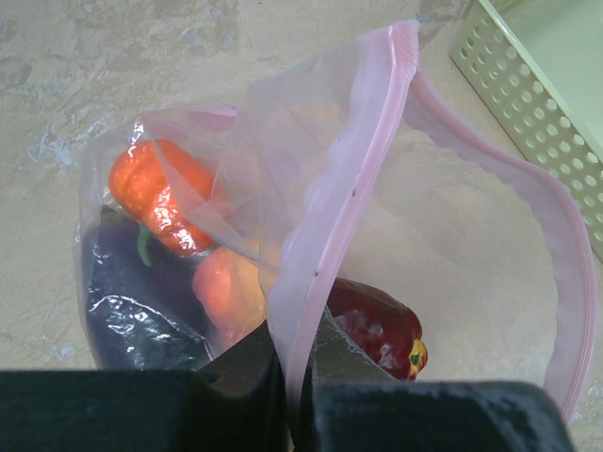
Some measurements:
Which of the zipper at column 344, row 198 and the point at column 530, row 140 is at the front, depth-wise?
Answer:
The zipper at column 344, row 198 is closest.
Which is closer to where the photo was taken from, the point at column 254, row 282 or the green basket at column 532, row 160?
Answer:
Going with the point at column 254, row 282.
Estimate the distance that separates the zipper at column 344, row 198 and the green basket at column 532, row 160. In centimeters, please.
Answer:
The distance is about 30.3 centimeters.
